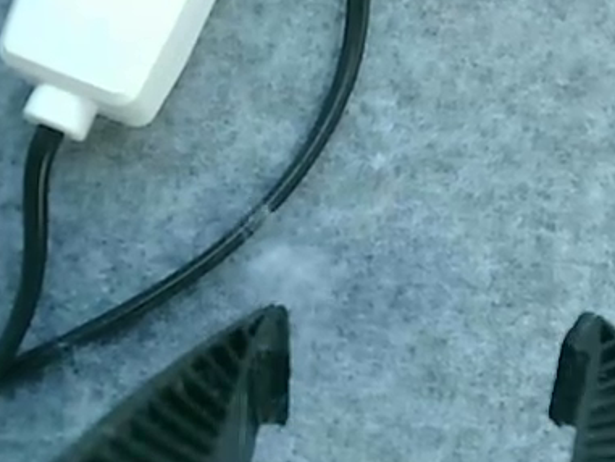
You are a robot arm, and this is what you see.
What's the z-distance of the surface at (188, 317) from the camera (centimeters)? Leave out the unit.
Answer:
14.6
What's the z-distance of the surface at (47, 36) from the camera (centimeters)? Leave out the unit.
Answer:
13.7
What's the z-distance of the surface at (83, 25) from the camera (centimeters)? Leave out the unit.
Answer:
13.8
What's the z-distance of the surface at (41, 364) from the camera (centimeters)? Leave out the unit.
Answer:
14.1
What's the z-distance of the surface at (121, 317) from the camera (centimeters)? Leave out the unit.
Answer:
14.2
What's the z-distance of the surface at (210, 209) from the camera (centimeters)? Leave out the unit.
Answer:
15.1
